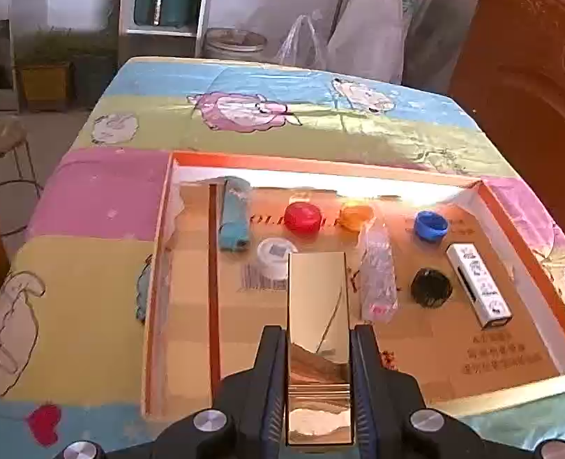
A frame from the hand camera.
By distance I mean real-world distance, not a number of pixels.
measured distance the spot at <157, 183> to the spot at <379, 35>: 1.274 m
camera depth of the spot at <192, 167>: 0.355 m
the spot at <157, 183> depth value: 0.361 m
